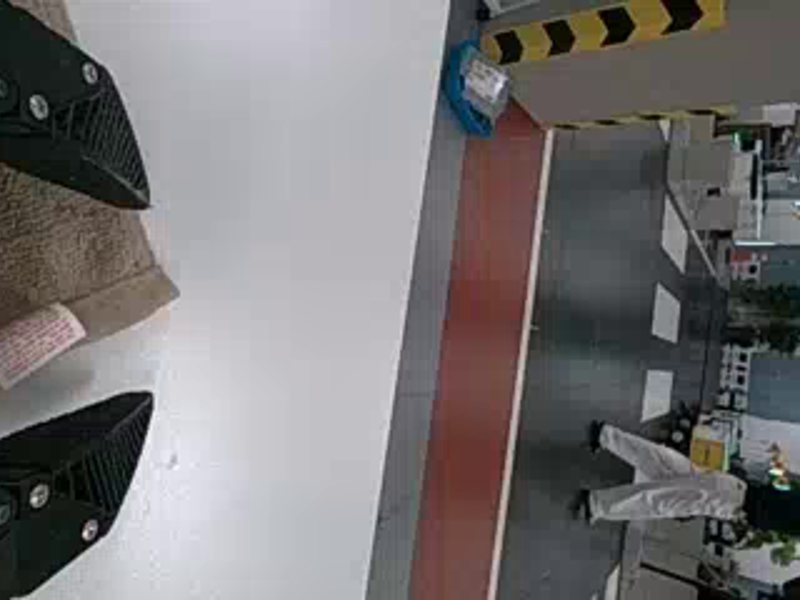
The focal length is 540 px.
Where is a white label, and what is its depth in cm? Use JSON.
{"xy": [26, 343], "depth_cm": 17.9}
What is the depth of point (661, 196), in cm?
550.1
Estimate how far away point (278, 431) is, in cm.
27.6
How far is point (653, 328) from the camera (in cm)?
571.7
